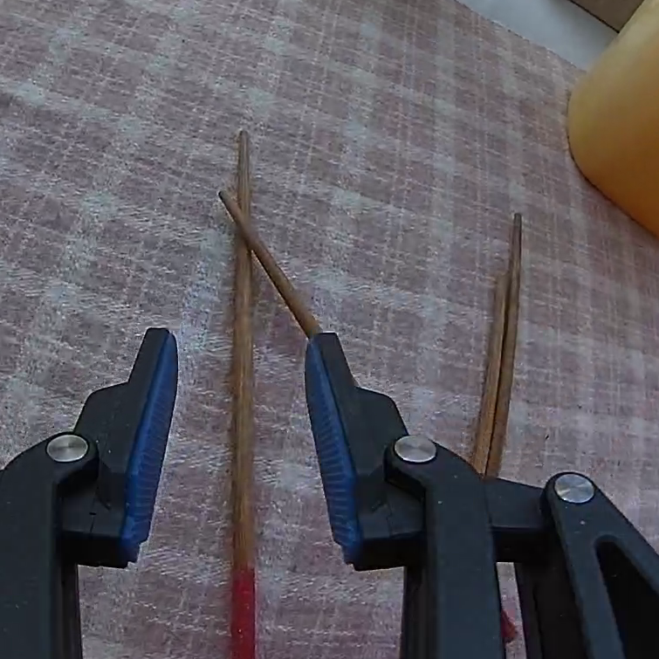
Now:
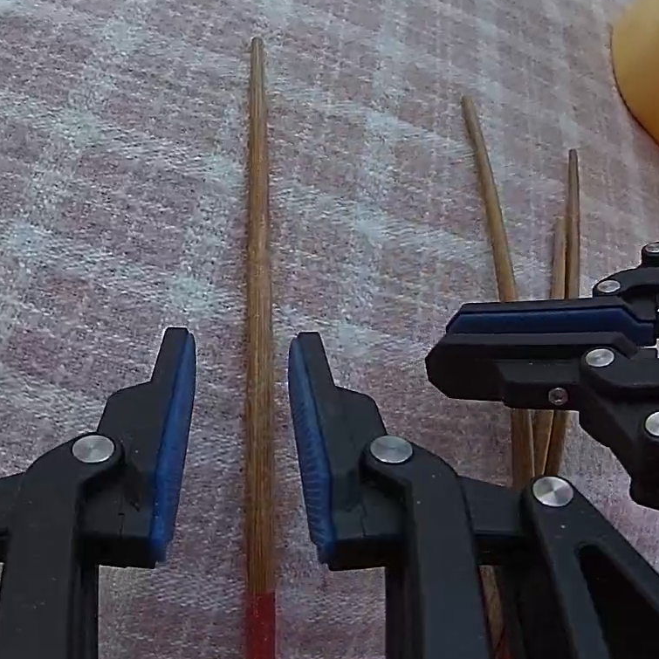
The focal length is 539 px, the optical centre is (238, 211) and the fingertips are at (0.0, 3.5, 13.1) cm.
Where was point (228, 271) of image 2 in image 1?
[218, 319]
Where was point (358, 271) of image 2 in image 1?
[321, 319]
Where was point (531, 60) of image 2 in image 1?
[484, 134]
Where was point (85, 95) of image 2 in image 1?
[105, 179]
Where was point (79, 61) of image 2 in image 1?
[100, 150]
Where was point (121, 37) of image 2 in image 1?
[134, 130]
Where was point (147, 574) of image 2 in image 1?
[151, 556]
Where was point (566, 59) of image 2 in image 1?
[520, 130]
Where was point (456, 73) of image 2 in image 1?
[414, 152]
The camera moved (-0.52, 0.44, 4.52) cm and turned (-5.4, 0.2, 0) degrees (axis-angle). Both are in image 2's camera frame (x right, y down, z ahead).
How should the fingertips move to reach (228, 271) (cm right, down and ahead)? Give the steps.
Same point in image 1: (218, 319)
Lens distortion: small
With the camera's turn undone = (218, 319) rotated by (5.4, -0.2, 0) degrees = (216, 267)
Parallax in x = 216 - 228 = -12 px
Pixels from centre = 216 - 238 = -22 px
Depth = (focal length × move right - pixels from centre × move ahead) / parallax = (539 × (-0.52) - (-22) × 4.52) / (-12) = (-280.28 - (-99.44)) / (-12) = -180.84 / (-12) = 15.1 cm
Right of the camera = (x - centre x) × depth / focal length = (228 - 238) × 15.1 / 539 = -0.3 cm
Down from the camera = (y - centre y) × depth / focal length = (271 - 211) × 15.1 / 539 = 1.7 cm
From the fingertips = (right, down, depth) - fingertips = (-0.3, 1.7, 15.1) - (0.0, 3.5, 13.1) = (-0.3, -1.8, 2.0) cm
Is that point where the fingertips would close? no
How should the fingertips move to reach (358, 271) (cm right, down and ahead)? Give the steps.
Same point in image 1: (321, 319)
Lens distortion: small
With the camera's turn undone = (321, 319) rotated by (5.4, -0.2, 0) degrees = (318, 267)
Parallax in x = 318 - 358 = -40 px
Pixels from centre = 318 - 238 = 80 px
Depth = (focal length × move right - pixels from centre × move ahead) / parallax = (539 × (-0.52) - 80 × 4.52) / (-40) = (-280.28 - 361.6) / (-40) = -641.88 / (-40) = 16.0 cm
Right of the camera = (x - centre x) × depth / focal length = (358 - 238) × 16.0 / 539 = 3.6 cm
Down from the camera = (y - centre y) × depth / focal length = (271 - 211) × 16.0 / 539 = 1.8 cm
From the fingertips = (right, down, depth) - fingertips = (3.6, 1.8, 16.0) - (0.0, 3.5, 13.1) = (3.6, -1.7, 2.9) cm
Is that point where the fingertips would close? no
